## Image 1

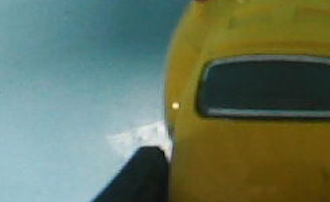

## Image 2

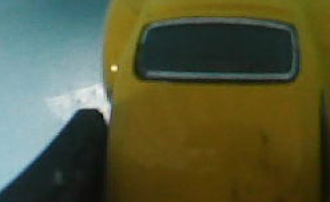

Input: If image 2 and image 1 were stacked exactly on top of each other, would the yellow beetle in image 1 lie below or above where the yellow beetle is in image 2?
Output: below
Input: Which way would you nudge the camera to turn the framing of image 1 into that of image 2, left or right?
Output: right
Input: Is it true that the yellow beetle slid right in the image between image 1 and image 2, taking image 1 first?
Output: no
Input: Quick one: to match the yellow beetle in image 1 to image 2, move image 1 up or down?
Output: up
